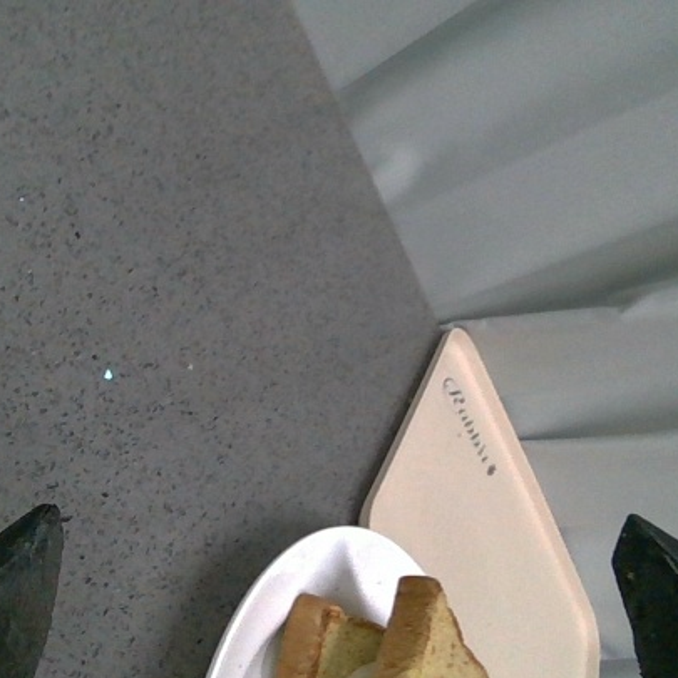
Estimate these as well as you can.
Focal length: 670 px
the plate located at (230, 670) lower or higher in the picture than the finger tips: lower
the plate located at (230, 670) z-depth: 242 millimetres
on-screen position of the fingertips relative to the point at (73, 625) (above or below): above
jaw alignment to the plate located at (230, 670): 24 millimetres to the left and 133 millimetres down
